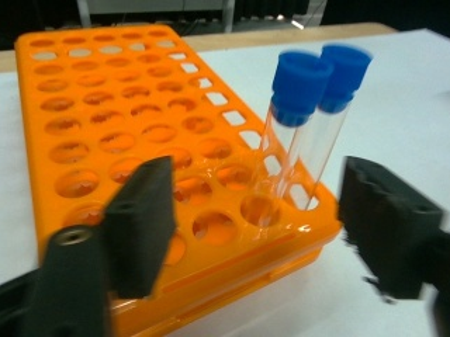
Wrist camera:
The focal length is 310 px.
Operator: If this photo were flipped left to right, which half would the blue cap at x=303, y=73 appear in, left or right?
A: right
B: left
Robot: B: left
Operator: For the quickest grab of the orange rack at x=128, y=103, should the gripper parked at the left or right edge of the picture be used?
A: right
B: left
Robot: B: left
